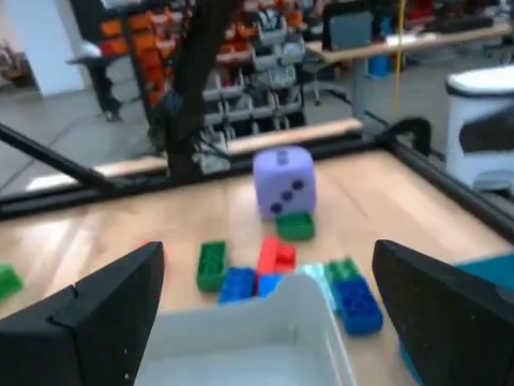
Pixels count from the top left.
The location of the green brick located at (212, 267): how do I move the purple die located at (283, 164) there, using the camera's left/right, up/down and forward/back? Answer: left 8.8cm, down 12.1cm and back 6.6cm
For the blue brick located at (240, 277) to reach the purple die, which vertical direction in the image does it need to move? Answer: up
